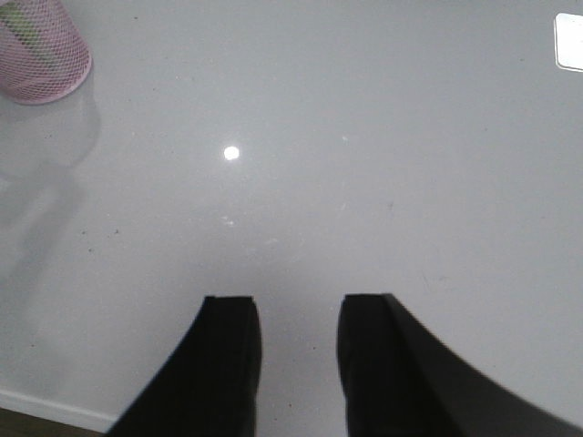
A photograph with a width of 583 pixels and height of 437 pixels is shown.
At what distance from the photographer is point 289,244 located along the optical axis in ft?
1.051

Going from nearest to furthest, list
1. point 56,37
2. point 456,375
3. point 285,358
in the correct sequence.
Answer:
1. point 456,375
2. point 285,358
3. point 56,37

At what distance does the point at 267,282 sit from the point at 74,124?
208 millimetres

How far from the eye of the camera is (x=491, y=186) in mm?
338

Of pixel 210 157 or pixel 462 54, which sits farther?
pixel 462 54

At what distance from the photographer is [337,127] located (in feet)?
1.193

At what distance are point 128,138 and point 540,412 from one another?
0.348 metres

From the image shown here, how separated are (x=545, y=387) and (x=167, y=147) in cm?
31.0

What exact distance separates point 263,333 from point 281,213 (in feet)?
0.286

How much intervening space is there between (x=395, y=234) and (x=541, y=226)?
0.342 ft

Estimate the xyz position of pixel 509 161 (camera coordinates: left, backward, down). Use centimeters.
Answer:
(-17.0, -34.7, -3.6)

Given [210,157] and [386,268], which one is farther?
[210,157]

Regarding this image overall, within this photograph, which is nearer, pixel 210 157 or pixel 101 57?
pixel 210 157

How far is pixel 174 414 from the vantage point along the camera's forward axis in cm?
7.3

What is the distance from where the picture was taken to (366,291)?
30.5 centimetres

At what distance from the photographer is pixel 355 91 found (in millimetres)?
379

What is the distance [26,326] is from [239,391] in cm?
27.9

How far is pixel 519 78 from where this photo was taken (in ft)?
1.254

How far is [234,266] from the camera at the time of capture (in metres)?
0.314

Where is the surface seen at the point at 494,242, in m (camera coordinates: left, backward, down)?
(-0.145, -0.319, 0.024)

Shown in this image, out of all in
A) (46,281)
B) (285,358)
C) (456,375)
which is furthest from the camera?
(46,281)

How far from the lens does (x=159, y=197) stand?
33.8 cm

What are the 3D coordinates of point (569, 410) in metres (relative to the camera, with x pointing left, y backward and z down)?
(-0.169, -0.272, 0.122)
